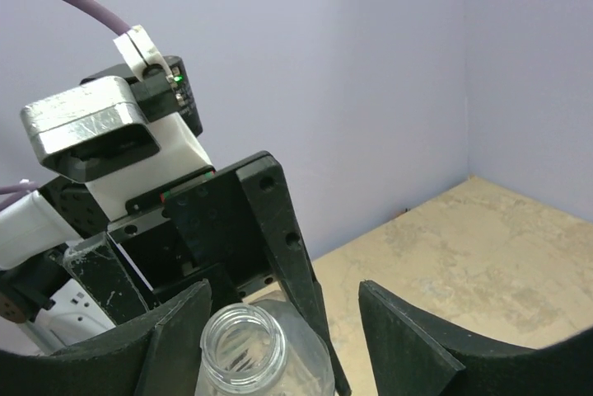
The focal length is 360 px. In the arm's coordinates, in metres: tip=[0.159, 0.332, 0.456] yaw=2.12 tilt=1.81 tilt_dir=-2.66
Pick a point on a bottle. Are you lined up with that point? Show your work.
Bottle: pixel (265, 358)
Going straight down, the gripper lands at: (307, 347)
Error right in the image ≈ -0.009 m
Error up in the image ≈ -0.025 m
Image right, in the arm's axes = (cos(yaw), sin(yaw)) = (cos(2.12), sin(2.12)) = (-0.522, 0.853)
Image up, in the arm's axes = (-sin(yaw), cos(yaw)) = (-0.853, -0.522)
Move = error right × image right + error up × image up = -0.009 × (-0.522, 0.853) + (-0.025) × (-0.853, -0.522) = (0.026, 0.005) m
New position = tip + move = (0.159, 0.332) + (0.026, 0.005) = (0.185, 0.337) m
Length of the move = √(0.026² + 0.005²) = 0.026 m
Lined up (within 0.02 m)? 0.026 ≥ 0.02, so no
